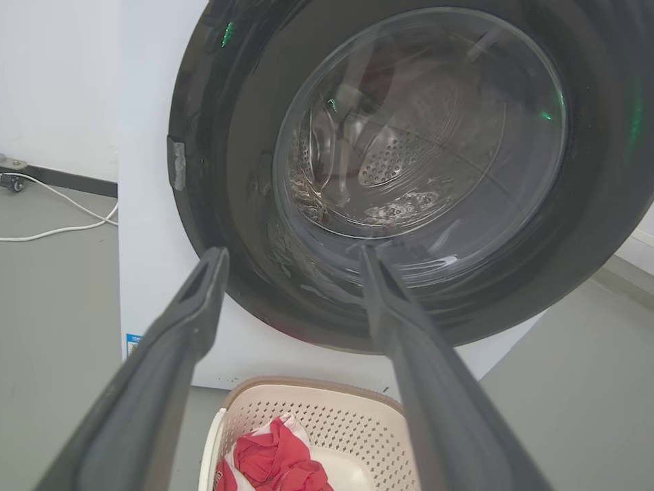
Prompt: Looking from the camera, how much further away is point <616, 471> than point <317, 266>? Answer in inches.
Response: 12.2 in.

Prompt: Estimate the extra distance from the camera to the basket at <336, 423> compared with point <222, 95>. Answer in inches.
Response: 10.9 in.

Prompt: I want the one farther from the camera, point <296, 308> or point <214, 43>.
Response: Point <296, 308>.

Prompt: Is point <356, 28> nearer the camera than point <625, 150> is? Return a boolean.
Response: True

